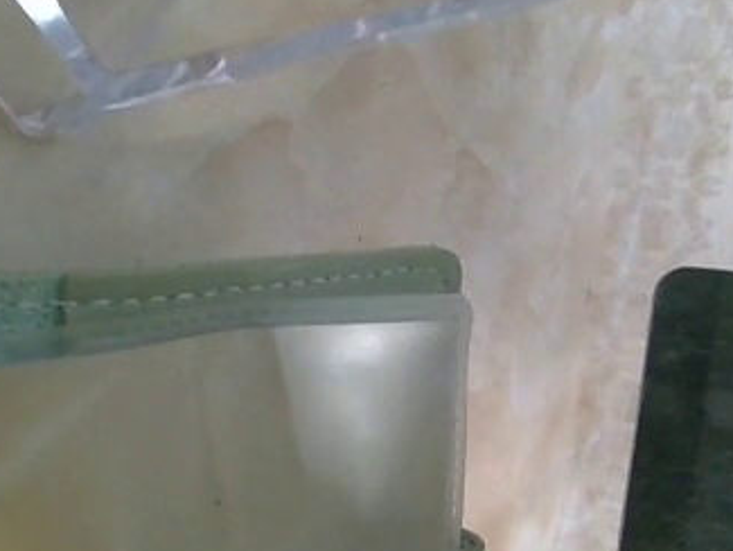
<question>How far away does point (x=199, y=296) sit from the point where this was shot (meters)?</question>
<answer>0.10 m</answer>
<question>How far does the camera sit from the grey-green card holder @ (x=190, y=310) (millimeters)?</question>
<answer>97 mm</answer>
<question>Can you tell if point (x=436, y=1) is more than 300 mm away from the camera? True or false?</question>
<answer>false</answer>
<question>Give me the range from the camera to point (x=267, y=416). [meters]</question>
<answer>0.10 m</answer>
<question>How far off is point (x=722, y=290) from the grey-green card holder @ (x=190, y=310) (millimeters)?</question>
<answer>54 mm</answer>
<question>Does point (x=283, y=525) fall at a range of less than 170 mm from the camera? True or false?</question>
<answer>true</answer>
